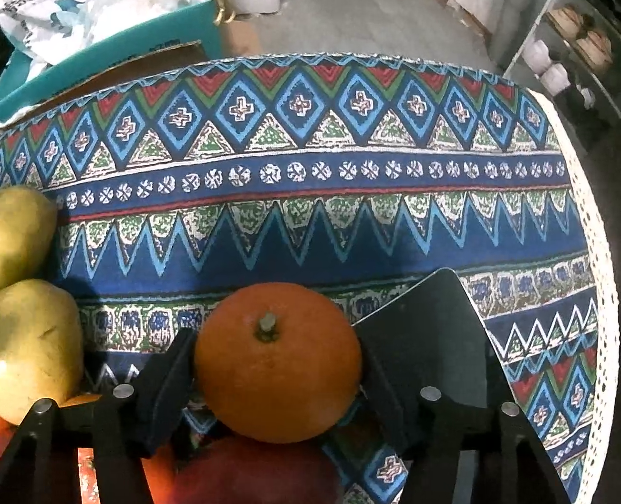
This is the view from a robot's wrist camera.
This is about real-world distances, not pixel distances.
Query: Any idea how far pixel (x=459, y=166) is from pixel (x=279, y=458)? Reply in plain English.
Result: Straight-line distance, pixel (x=459, y=166) to pixel (x=279, y=458): 182 millimetres.
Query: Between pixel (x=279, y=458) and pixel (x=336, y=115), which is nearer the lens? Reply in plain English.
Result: Checking pixel (x=336, y=115) against pixel (x=279, y=458), the one with less depth is pixel (x=279, y=458).
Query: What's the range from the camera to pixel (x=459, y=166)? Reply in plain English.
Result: In this image, the depth of pixel (x=459, y=166) is roughly 163 millimetres.
